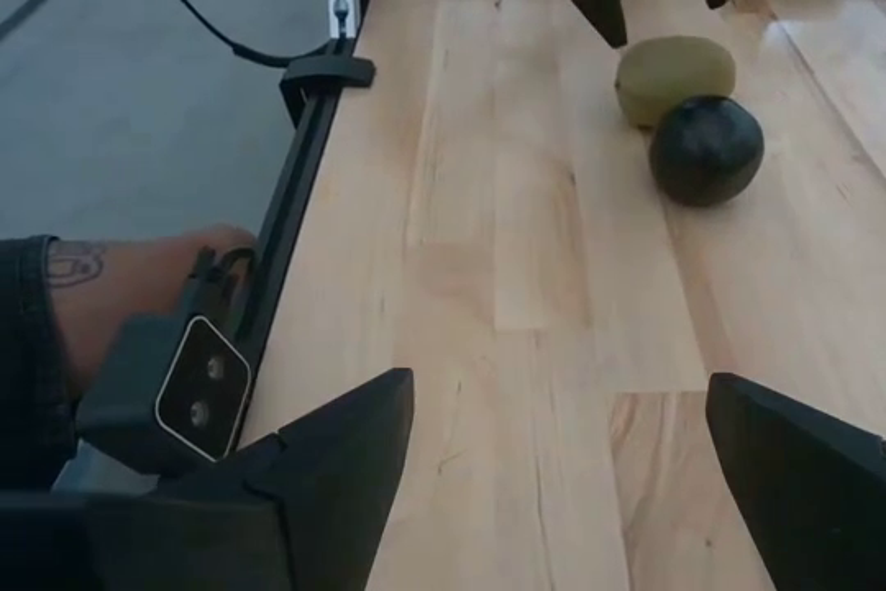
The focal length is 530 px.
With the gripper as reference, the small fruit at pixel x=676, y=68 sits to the right.
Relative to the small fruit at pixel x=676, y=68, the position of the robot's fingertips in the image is lower.
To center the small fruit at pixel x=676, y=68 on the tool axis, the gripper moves 78 millimeters right and 73 millimeters up.
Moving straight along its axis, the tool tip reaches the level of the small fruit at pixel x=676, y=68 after 237 millimeters.
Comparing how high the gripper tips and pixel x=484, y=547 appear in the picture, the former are higher.
